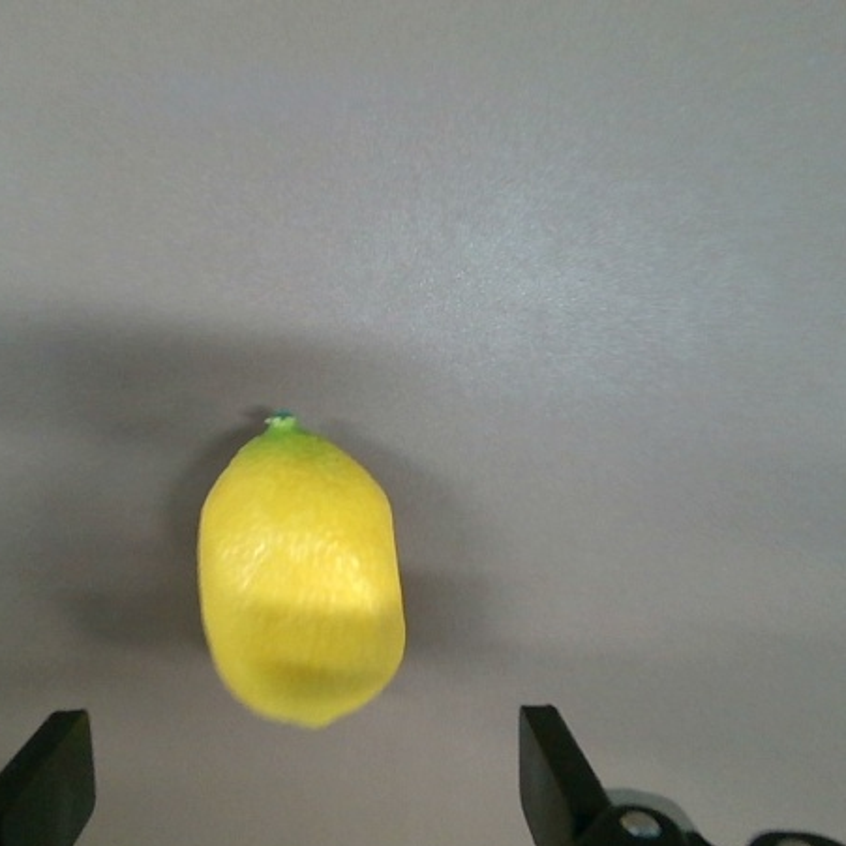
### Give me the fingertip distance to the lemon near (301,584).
The lemon near (301,584) lies roughly 3.2 cm from the fingertips.

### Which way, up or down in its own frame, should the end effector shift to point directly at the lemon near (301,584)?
For pointing at the lemon near (301,584), the required vertical shift in the gripper's frame is up.

